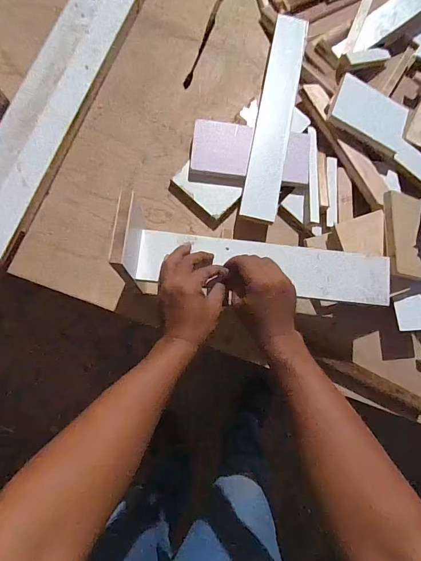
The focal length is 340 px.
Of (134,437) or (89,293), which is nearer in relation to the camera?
(134,437)

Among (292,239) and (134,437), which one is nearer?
(134,437)

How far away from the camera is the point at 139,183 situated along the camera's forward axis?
642 mm

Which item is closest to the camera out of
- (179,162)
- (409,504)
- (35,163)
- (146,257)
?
(409,504)

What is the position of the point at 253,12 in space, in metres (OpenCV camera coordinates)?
(0.089, -0.555, 0.709)

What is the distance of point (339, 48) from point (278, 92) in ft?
0.571

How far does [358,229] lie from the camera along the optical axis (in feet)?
1.930

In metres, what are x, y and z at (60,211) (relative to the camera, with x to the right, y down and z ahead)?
(-0.268, -0.124, 0.614)

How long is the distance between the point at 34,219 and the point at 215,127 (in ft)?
1.199

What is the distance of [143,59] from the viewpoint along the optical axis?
677mm

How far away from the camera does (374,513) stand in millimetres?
324

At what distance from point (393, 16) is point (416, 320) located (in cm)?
59.9

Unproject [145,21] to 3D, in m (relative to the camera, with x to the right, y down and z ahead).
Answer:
(-0.129, -0.516, 0.682)

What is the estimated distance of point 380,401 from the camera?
608 mm

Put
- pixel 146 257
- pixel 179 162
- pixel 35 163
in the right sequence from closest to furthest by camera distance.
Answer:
1. pixel 146 257
2. pixel 35 163
3. pixel 179 162

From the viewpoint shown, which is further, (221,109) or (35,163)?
(221,109)

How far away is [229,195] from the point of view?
63.1 centimetres

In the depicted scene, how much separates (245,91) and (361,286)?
0.445 meters

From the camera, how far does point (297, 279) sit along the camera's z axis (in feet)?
1.743

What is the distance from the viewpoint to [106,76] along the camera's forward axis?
26.16 inches

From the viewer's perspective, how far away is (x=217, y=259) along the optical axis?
1.706 ft

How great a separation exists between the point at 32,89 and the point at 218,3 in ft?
1.366

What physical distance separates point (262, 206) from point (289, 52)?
0.308 meters
